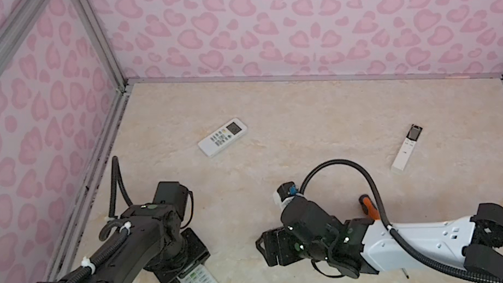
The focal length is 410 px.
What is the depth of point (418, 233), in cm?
55.9
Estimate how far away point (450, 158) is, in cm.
105.2
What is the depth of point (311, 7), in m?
1.082
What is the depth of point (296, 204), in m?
0.695
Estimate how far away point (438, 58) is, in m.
1.226
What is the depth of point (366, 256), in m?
0.615
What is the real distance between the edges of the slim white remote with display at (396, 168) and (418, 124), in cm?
14.5
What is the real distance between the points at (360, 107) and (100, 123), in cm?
74.3
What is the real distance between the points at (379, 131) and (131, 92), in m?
0.732
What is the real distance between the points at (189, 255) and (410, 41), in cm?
82.0
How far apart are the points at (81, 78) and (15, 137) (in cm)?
28.3
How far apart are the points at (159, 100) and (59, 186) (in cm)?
34.2
